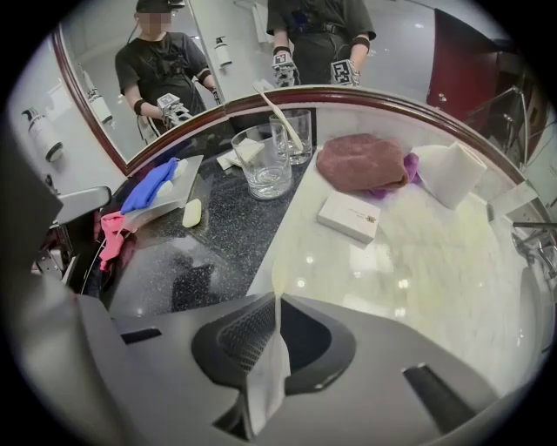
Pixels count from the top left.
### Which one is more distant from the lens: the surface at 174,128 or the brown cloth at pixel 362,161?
The surface at 174,128.

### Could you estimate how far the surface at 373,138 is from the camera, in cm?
19.7cm.

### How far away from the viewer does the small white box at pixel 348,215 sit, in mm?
151mm.

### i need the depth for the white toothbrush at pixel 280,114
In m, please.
0.211m.

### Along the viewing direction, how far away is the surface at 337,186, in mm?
196mm.

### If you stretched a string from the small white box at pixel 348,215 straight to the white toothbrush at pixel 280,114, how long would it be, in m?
0.230m.

